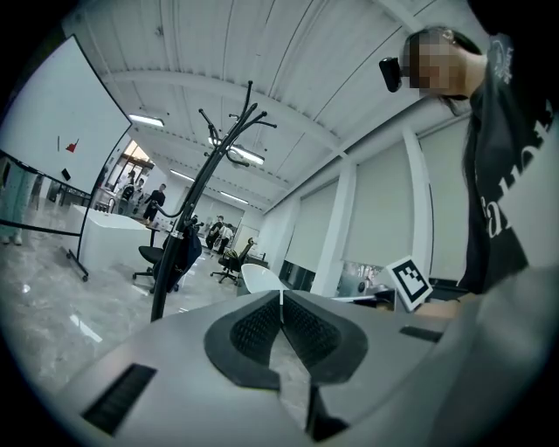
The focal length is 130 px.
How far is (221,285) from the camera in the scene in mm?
2439

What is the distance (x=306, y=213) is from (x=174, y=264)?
279.0cm

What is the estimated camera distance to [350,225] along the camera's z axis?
4.938 ft

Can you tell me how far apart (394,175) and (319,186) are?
174.8cm

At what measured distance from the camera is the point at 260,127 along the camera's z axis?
2.028 meters

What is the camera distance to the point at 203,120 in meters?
2.037

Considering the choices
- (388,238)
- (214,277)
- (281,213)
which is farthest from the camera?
(281,213)

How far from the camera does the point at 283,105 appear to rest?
1.511m

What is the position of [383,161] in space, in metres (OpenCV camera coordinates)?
(1.230, -0.764, 1.285)

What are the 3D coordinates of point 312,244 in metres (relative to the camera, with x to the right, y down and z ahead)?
(0.550, 0.367, 2.327)

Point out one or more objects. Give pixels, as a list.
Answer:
- rack (162, 285)

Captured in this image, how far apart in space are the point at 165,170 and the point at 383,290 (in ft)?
20.052

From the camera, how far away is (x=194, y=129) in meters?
2.346

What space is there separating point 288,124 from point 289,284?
300.9cm

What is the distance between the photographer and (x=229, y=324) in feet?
0.205

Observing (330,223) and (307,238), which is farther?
(307,238)

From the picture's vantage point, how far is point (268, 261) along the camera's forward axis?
3.378m

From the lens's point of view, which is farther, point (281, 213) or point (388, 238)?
point (281, 213)
